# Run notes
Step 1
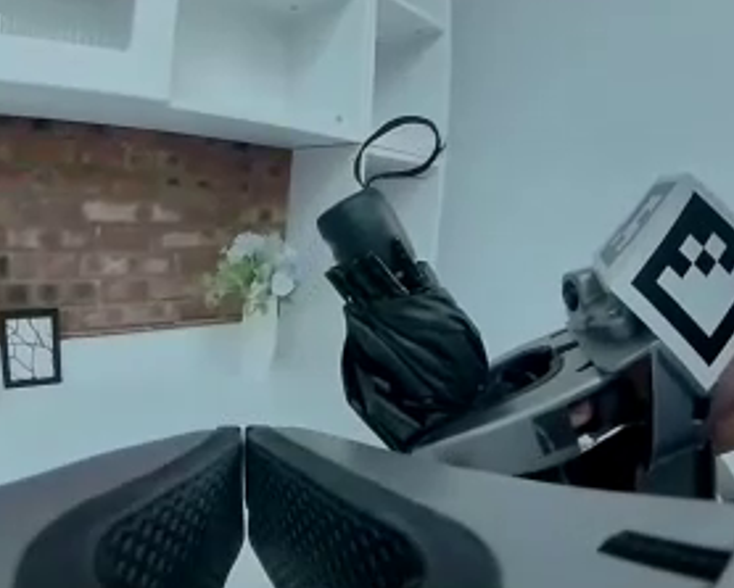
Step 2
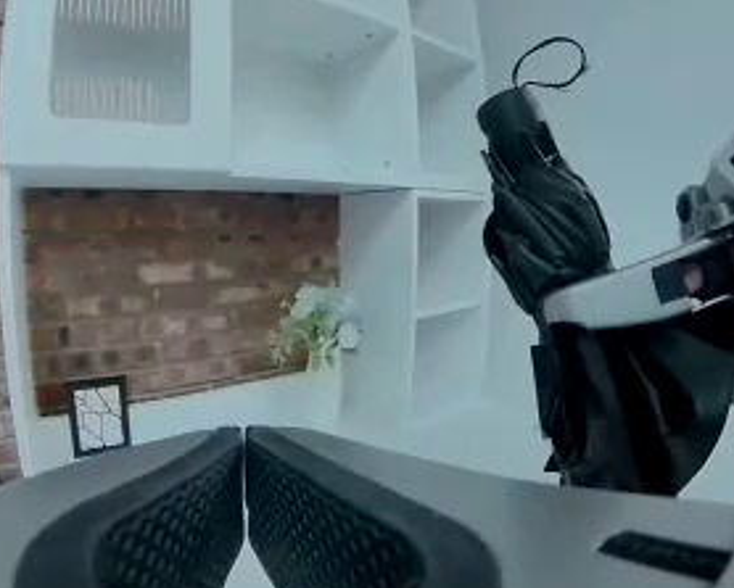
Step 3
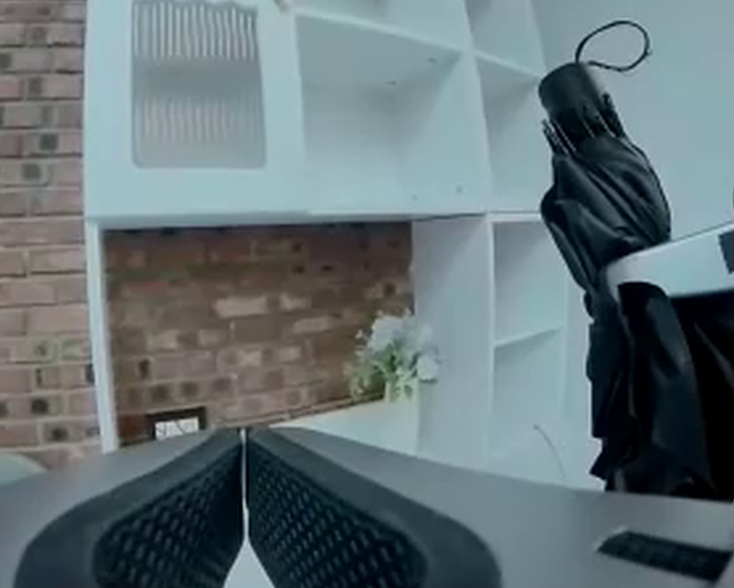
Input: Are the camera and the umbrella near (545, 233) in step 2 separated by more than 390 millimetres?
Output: nope
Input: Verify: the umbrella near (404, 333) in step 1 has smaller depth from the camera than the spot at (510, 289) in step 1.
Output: yep
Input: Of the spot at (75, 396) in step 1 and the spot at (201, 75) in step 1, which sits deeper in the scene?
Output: the spot at (201, 75) in step 1
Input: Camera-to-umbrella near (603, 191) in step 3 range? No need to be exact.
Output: approx. 223 millimetres
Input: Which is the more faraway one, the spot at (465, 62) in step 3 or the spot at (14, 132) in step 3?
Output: the spot at (465, 62) in step 3
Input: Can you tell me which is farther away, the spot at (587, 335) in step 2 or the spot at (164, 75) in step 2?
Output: the spot at (164, 75) in step 2
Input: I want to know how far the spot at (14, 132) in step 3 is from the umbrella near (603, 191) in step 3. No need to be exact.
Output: approx. 865 millimetres
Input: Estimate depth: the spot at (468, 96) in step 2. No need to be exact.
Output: approx. 965 millimetres
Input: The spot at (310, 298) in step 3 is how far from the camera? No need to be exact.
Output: approx. 924 millimetres
